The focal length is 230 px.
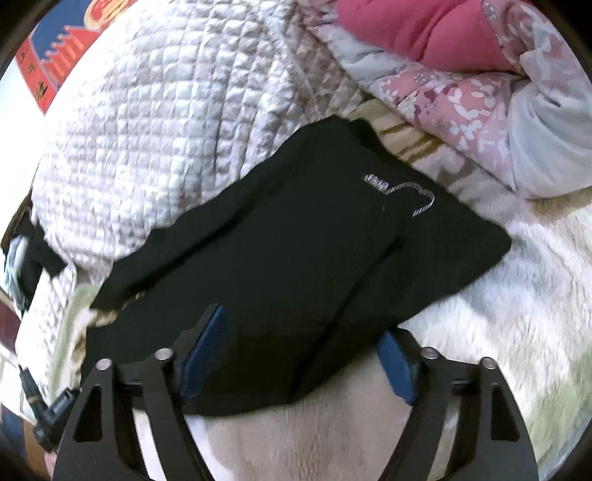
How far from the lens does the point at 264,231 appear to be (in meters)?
0.21

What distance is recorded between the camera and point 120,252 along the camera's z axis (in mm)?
442

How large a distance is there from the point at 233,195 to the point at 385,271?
0.21 m

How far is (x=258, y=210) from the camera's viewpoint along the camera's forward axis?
0.775 ft

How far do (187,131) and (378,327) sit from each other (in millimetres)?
403

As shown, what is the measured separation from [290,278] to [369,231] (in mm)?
60

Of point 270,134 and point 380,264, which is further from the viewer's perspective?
point 270,134

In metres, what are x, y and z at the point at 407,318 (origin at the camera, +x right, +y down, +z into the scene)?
(0.055, 0.034, 0.097)

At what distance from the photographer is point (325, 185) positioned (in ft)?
0.64

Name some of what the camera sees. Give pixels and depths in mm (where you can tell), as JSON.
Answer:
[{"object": "pink flowered comforter", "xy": [462, 92]}, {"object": "striped drawstring", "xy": [423, 190], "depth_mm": 134}]

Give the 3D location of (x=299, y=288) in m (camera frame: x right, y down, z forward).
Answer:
(0.003, 0.026, 0.140)

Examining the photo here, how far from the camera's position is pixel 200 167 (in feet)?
1.22

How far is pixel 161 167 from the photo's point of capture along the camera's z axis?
1.196 feet

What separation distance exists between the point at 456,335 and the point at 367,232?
0.265 feet

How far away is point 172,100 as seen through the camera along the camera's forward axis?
294mm

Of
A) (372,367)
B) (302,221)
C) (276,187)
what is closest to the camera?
(372,367)

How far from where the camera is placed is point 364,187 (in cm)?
16.7

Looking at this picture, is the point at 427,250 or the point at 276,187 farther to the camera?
the point at 276,187
